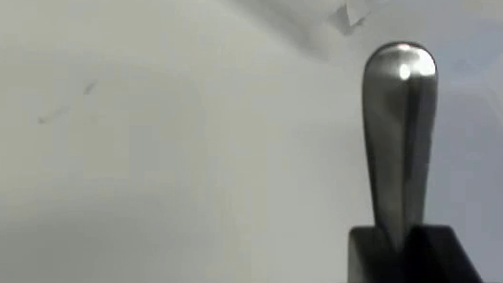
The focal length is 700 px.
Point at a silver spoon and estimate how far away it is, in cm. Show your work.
Pixel: (401, 138)
Edges: (399, 42), (399, 250)
Span in pixels = 250 − 42 = 208 px
Physical span ≈ 5.0 cm
Distance = focal length × physical span ÷ span in pixels = 700 × 5.0 ÷ 208 = 16.8 cm
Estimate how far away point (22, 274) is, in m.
0.198
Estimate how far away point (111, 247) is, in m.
0.223
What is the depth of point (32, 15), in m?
0.245
